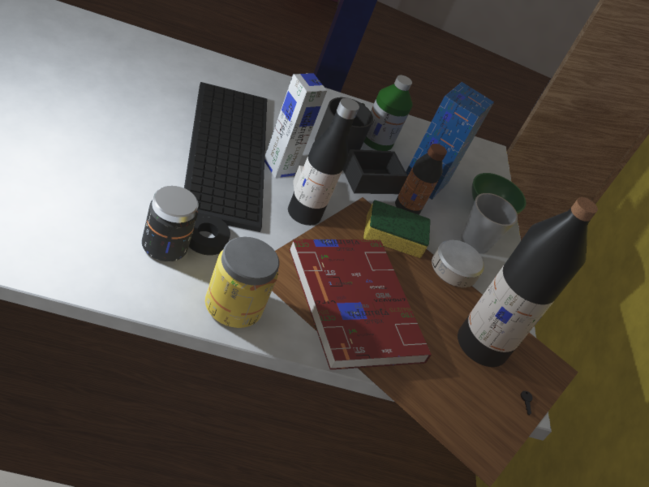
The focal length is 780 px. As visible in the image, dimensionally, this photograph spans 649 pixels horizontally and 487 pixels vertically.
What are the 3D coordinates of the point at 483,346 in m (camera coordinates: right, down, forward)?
(0.242, 0.157, 1.188)

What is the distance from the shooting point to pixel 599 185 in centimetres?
220.1

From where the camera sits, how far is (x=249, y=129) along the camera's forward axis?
1411 mm

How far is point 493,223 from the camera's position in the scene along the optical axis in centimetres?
133.5

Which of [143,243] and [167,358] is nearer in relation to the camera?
[143,243]

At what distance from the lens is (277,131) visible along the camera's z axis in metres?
1.335

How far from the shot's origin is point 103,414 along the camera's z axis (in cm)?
179.0

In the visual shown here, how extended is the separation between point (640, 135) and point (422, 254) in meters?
1.051

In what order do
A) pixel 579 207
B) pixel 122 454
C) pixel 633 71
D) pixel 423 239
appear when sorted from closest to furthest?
pixel 579 207 < pixel 423 239 < pixel 122 454 < pixel 633 71

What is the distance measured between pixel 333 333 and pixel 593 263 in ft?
2.736

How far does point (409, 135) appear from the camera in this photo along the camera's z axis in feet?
5.228

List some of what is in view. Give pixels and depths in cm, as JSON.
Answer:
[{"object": "bottle", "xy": [323, 167], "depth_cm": 122.2}, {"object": "book", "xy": [358, 303], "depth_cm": 118.6}, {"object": "key", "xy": [527, 399], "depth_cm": 118.7}, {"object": "box", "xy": [294, 124], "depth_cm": 128.6}]

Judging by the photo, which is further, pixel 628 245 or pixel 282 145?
pixel 628 245

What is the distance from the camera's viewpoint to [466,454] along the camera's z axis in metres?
1.085

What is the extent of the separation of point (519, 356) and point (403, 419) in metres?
0.854

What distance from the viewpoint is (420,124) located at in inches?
64.45

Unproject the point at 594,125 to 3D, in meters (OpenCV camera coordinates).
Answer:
(0.697, -0.305, 2.022)

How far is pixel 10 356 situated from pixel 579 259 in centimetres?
133.5
